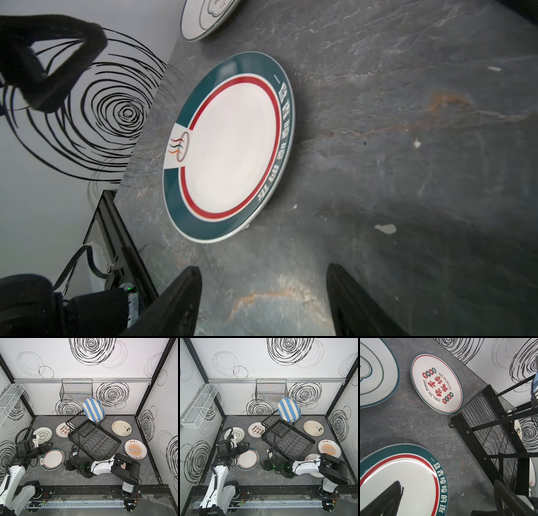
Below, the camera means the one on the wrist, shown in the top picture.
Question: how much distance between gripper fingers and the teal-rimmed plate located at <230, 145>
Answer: Something like 5.8 in.

